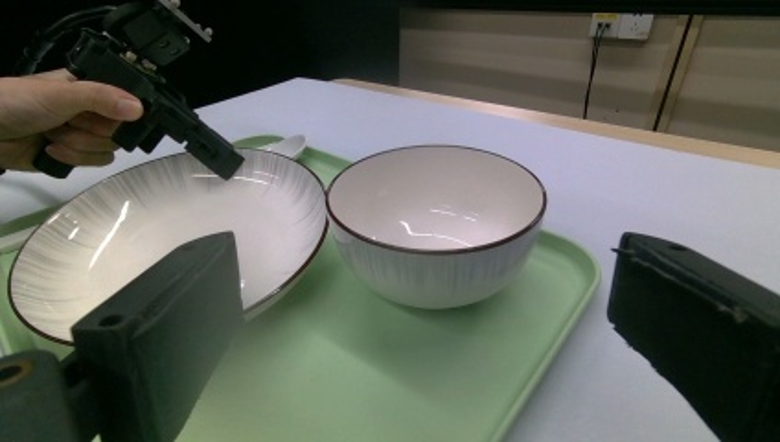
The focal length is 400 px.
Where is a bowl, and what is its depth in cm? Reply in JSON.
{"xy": [436, 207], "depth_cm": 26.9}
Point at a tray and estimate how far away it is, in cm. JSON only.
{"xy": [350, 367], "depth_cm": 20.3}
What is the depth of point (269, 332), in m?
0.23
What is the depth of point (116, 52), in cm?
28.4
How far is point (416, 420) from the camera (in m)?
0.18
